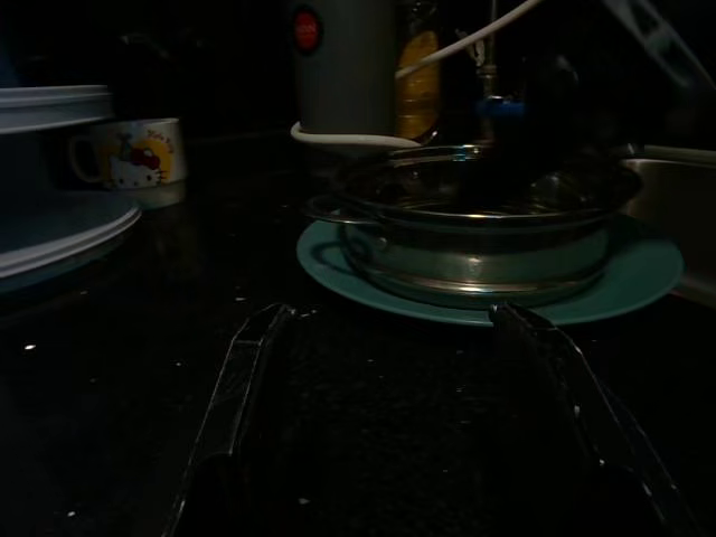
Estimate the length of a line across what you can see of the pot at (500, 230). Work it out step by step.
Actual size ≈ 15.5 cm
Edge pixels: (308, 205), (607, 245)
Apparent size = sqrt((607 - 308)^2 + (245 - 205)^2) = 302 px
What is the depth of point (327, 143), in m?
0.493
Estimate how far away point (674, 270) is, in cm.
21.9
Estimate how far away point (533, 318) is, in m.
0.093
